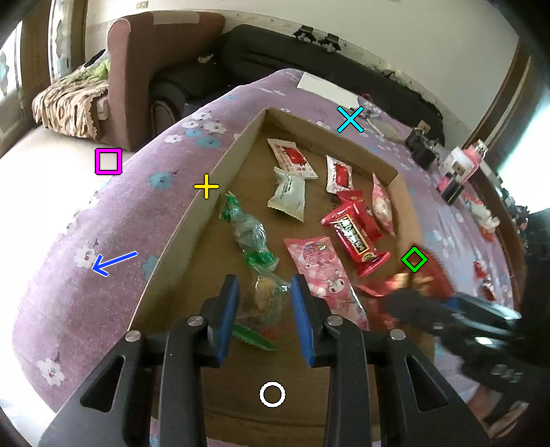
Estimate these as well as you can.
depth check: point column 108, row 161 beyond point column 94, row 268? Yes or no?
Yes.

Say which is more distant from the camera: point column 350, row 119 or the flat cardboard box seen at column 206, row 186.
Point column 350, row 119.

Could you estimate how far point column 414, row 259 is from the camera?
4.8 in.

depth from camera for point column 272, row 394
4.0 in.

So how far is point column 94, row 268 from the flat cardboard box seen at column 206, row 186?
3.9 in.

